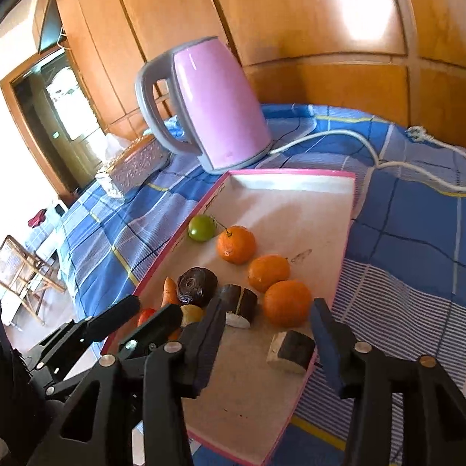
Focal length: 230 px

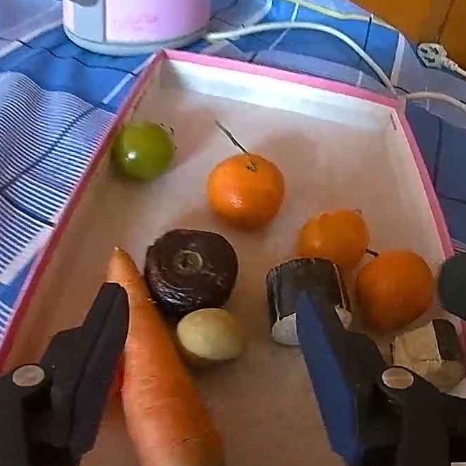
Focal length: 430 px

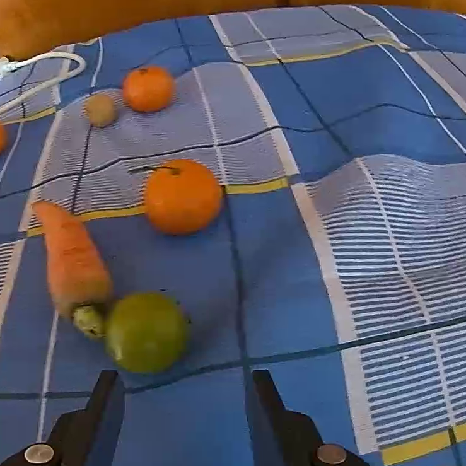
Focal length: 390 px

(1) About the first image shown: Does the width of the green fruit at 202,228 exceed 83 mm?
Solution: no
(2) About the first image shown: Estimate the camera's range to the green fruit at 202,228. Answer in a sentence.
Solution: The green fruit at 202,228 lies at roughly 259 mm from the camera.
